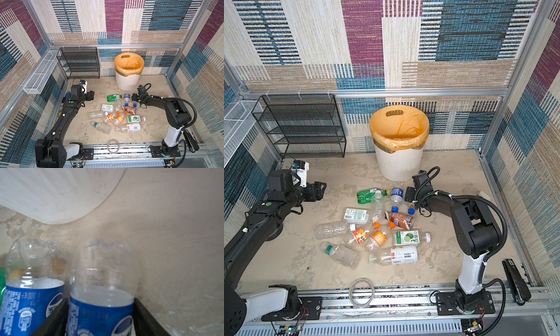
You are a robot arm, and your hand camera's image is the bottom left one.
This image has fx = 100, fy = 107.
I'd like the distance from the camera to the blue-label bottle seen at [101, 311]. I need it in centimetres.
I'd estimate 6.9 centimetres.
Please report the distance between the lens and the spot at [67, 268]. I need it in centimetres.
It's 13.6 centimetres away.
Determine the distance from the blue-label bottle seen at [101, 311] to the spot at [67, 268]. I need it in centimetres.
Around 9.1 centimetres, point to point.
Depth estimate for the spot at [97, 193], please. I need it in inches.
Around 4.8 inches.
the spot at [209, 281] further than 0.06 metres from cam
Yes.
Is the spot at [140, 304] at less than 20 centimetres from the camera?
Yes.
